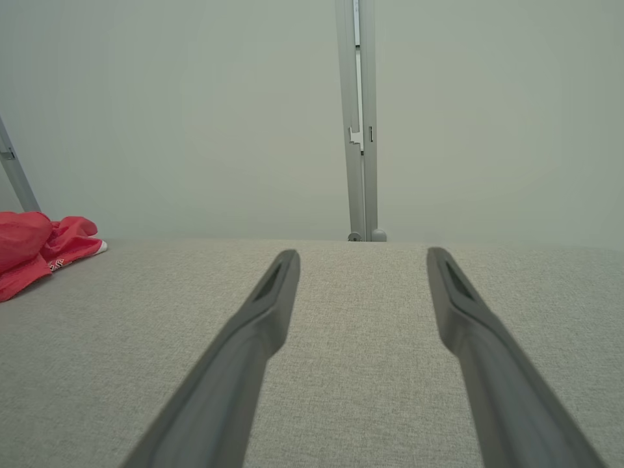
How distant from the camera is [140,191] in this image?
93.6cm

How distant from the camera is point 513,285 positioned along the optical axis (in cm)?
34.3

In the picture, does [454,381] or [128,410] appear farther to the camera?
[128,410]

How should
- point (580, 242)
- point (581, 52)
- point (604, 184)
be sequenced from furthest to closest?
point (580, 242), point (604, 184), point (581, 52)

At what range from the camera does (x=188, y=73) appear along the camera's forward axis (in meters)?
0.769

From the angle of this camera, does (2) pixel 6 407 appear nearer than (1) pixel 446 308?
No

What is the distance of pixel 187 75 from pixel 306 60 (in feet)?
0.940

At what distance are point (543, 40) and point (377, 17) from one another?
33.1 centimetres

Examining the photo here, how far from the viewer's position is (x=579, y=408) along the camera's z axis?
8.02 inches

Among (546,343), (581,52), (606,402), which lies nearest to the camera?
(606,402)

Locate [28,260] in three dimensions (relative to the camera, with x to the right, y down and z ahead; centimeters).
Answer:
(-39.1, 3.7, 47.6)

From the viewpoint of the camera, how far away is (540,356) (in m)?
0.249

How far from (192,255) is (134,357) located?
0.208 meters

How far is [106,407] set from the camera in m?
0.267

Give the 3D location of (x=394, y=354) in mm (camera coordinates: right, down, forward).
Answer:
(72, 105, 271)

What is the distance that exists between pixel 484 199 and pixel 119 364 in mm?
742

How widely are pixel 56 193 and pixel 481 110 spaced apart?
1.179 metres

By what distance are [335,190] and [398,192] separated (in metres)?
0.155

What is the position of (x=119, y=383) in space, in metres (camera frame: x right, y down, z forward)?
(-0.162, 0.127, 0.287)

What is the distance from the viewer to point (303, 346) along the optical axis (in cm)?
29.3

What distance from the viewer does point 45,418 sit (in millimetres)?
266

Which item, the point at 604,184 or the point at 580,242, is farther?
the point at 580,242

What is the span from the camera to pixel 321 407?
0.778 feet
